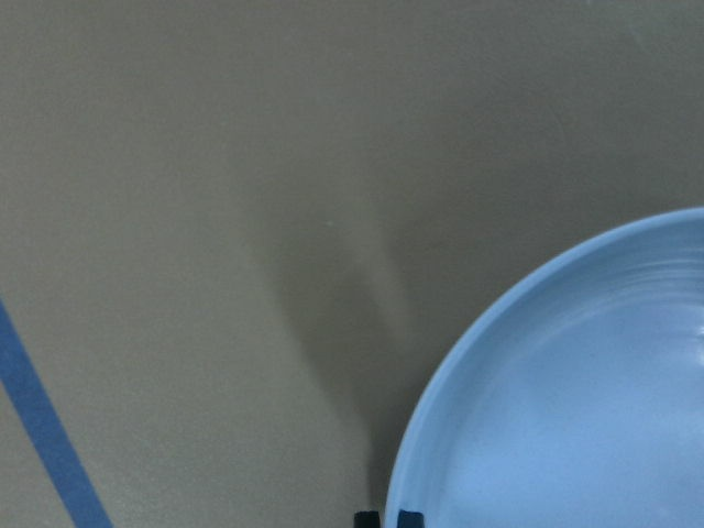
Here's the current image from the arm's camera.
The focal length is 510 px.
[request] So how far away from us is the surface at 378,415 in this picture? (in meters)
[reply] around 0.162 meters
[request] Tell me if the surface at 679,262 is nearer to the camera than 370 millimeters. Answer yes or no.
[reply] yes
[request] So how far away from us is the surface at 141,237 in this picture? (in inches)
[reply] around 5.8 inches
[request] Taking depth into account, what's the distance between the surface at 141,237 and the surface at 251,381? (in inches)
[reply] around 2.1 inches
